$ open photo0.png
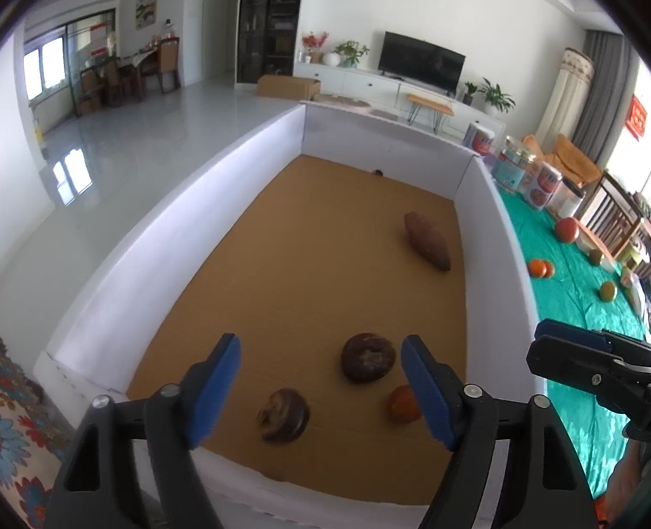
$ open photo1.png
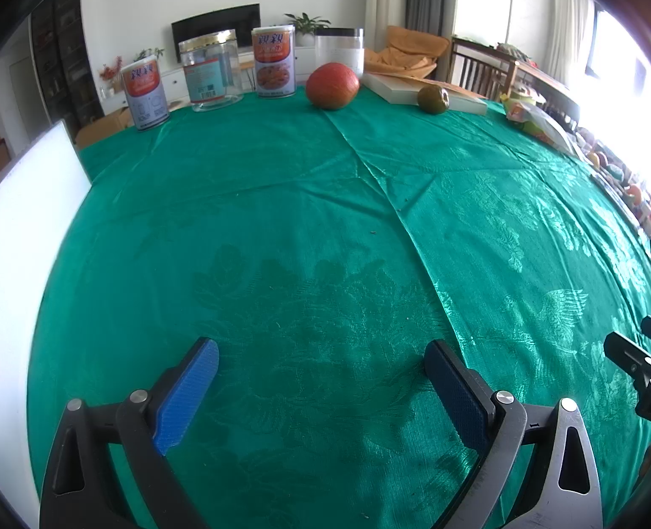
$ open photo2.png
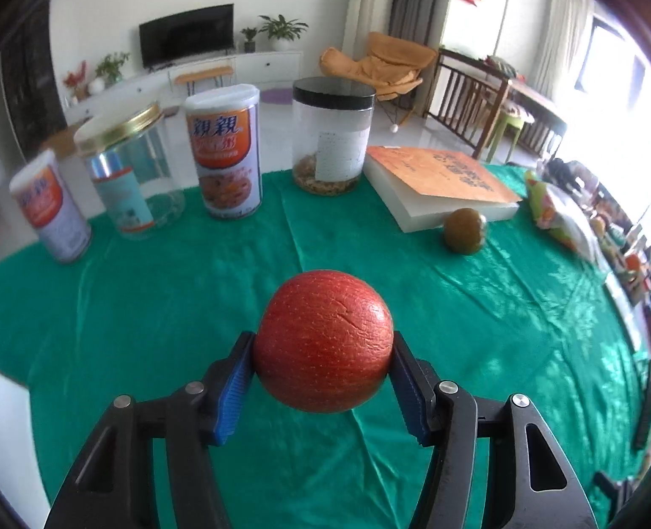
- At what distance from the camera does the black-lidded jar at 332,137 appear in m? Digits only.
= 0.232
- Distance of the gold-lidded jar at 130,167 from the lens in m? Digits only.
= 0.163
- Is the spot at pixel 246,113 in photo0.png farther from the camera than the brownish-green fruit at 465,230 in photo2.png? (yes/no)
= Yes.
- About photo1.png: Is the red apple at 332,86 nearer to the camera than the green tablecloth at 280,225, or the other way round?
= green tablecloth
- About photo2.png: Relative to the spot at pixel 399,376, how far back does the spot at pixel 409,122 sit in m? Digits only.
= 1.714
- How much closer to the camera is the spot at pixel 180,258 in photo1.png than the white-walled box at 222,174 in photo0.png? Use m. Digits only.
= 0.090
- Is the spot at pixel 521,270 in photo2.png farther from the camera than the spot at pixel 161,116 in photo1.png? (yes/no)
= No.
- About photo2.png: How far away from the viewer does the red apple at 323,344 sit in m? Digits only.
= 0.086
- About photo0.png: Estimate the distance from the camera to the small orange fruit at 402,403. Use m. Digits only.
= 0.167
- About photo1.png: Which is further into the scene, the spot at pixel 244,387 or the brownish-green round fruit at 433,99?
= brownish-green round fruit at 433,99
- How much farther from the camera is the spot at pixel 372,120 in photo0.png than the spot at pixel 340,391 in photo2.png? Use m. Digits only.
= 0.276
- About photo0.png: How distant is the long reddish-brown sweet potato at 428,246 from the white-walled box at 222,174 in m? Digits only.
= 0.243
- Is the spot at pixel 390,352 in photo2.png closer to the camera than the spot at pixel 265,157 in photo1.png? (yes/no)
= Yes.
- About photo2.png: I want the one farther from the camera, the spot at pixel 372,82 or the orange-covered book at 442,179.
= spot at pixel 372,82
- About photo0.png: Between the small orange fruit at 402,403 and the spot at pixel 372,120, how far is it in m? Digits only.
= 0.383
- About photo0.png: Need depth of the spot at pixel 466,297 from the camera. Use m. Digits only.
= 0.277
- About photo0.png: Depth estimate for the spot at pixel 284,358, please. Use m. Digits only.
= 0.208
